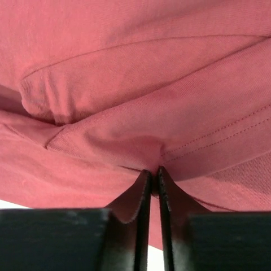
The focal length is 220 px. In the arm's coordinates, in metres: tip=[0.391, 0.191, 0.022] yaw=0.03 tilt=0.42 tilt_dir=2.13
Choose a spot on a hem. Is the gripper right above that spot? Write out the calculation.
Hem: at (254, 115)
Where the gripper would land: (155, 165)
Error right in the image ≈ 0.055 m
Error up in the image ≈ 0.040 m
Image right, in the arm's axes = (cos(yaw), sin(yaw)) = (cos(0.03), sin(0.03)) = (1.000, 0.030)
Image up, in the arm's axes = (-sin(yaw), cos(yaw)) = (-0.030, 1.000)
Move = error right × image right + error up × image up = 0.055 × (1.000, 0.030) + 0.040 × (-0.030, 1.000) = (0.054, 0.042) m
Target = tip + move = (0.391, 0.191) + (0.054, 0.042) = (0.445, 0.233) m
Distance to move = √(0.054² + 0.042²) = 0.068 m
Lined up (within 0.02 m)? 0.068 ≥ 0.02, so no
